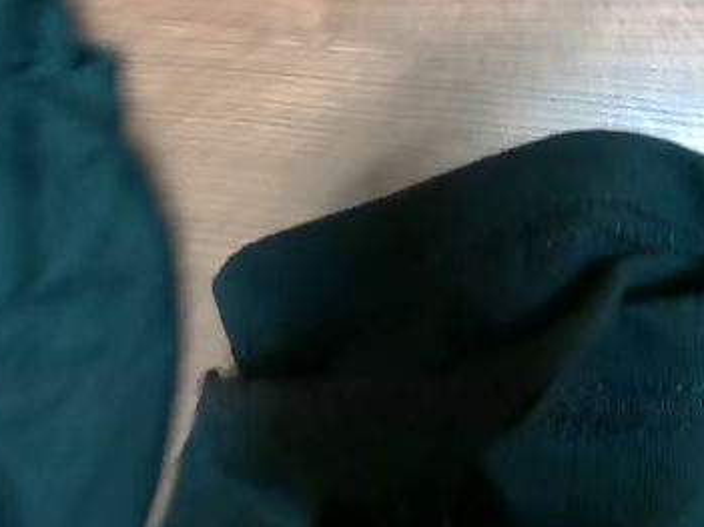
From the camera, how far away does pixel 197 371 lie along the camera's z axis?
0.797 ft

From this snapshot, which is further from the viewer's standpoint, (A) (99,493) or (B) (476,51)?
(A) (99,493)

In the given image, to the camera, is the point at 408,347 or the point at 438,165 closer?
the point at 408,347

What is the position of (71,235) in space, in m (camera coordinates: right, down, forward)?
(-0.096, -0.010, 0.235)

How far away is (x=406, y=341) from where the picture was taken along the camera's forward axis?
7.35 inches

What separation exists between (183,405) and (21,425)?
54 mm

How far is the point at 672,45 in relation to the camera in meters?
0.20

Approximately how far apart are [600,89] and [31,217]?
0.656 ft

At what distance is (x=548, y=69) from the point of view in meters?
0.21

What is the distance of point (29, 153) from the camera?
23.7 cm

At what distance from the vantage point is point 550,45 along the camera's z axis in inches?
8.40

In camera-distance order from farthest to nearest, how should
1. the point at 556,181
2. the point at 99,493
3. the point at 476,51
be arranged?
the point at 99,493
the point at 476,51
the point at 556,181

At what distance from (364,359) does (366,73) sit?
10.3 cm

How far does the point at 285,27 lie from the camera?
0.23 m

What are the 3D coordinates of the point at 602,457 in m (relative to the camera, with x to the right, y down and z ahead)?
(0.070, 0.054, 0.178)

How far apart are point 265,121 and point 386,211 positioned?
0.07 metres

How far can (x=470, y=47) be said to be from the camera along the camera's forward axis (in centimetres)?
22.0

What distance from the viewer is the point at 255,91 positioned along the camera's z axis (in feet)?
0.78

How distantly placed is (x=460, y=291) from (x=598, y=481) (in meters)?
0.07

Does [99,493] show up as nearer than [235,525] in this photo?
No

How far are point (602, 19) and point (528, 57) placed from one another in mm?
28

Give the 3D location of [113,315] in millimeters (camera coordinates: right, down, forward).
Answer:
(-82, 18, 236)

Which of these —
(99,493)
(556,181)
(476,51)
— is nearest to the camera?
(556,181)
